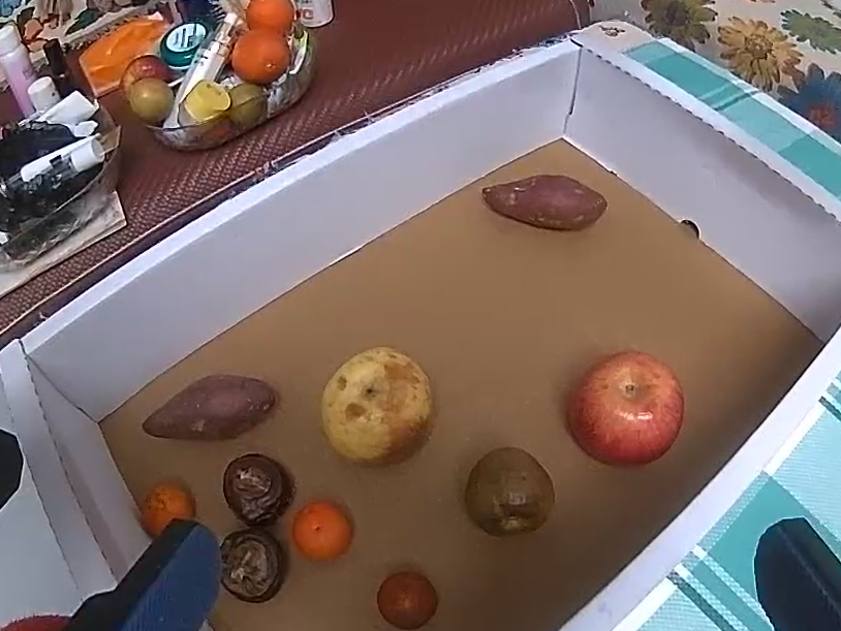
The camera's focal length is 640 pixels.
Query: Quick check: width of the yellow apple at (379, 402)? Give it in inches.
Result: It measures about 2.5 inches.
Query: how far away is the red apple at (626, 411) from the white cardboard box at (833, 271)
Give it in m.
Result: Around 0.194 metres.
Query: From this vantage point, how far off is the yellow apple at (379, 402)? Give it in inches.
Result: 13.5 inches.
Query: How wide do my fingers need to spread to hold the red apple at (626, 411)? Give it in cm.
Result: Somewhere near 6.6 centimetres.
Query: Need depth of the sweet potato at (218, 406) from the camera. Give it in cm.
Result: Approximately 35.7 centimetres.
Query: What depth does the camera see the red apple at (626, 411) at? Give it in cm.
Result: I'd say 34.4 centimetres.
